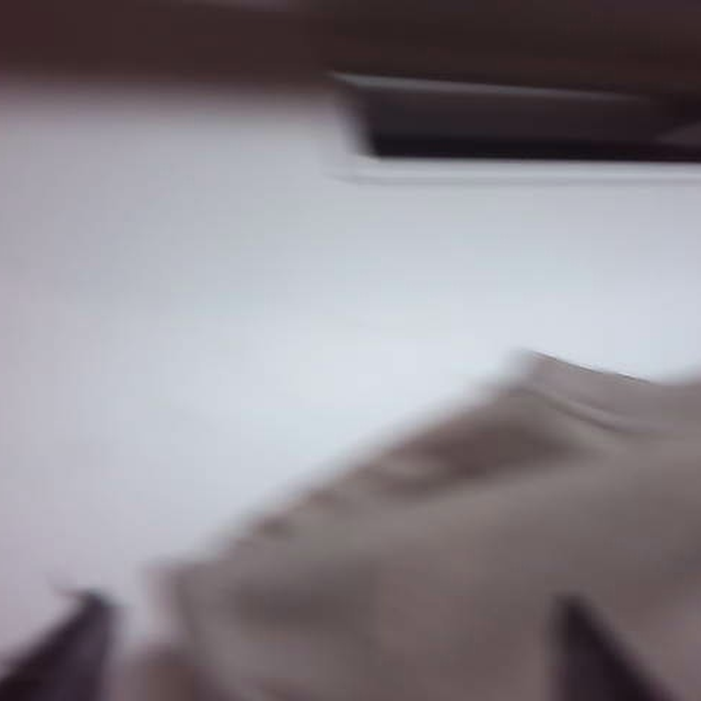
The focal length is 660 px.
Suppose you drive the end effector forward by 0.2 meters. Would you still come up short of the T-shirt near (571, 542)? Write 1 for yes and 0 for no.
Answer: 0
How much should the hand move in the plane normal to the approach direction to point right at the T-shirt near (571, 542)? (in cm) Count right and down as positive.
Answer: [7, 10]
